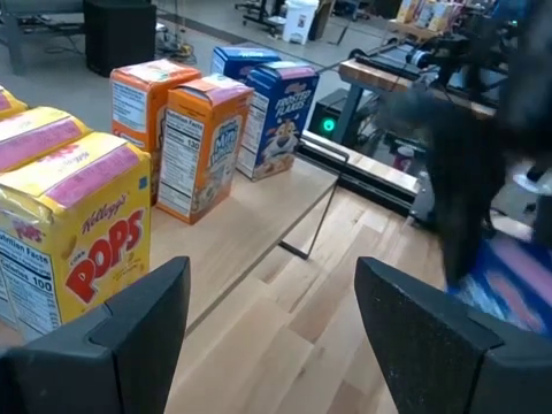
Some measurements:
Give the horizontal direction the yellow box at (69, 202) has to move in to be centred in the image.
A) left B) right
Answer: B
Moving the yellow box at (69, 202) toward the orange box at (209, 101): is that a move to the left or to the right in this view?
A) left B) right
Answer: B
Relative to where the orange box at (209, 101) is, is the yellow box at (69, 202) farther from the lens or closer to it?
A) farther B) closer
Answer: B
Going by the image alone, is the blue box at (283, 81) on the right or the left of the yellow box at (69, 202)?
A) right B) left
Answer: A
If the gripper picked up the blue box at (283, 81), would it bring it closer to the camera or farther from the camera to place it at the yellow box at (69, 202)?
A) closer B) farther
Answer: A
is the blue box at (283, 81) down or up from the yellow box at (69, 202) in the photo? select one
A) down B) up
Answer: B
